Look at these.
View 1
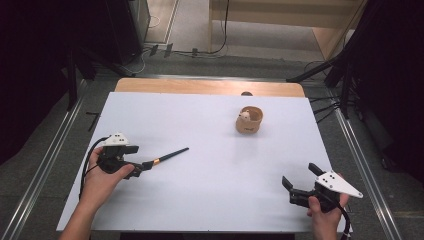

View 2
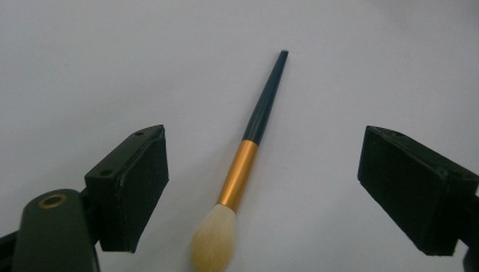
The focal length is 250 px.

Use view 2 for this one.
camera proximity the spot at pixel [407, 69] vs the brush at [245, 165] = the brush at [245, 165]
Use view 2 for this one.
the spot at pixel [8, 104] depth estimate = 6.4 inches
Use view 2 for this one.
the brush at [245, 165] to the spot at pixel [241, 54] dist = 4.2 inches
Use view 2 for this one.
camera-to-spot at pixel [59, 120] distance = 6.4 inches
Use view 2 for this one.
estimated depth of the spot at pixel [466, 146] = 8.4 inches
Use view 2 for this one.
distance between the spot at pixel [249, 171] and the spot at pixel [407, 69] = 8.0 inches
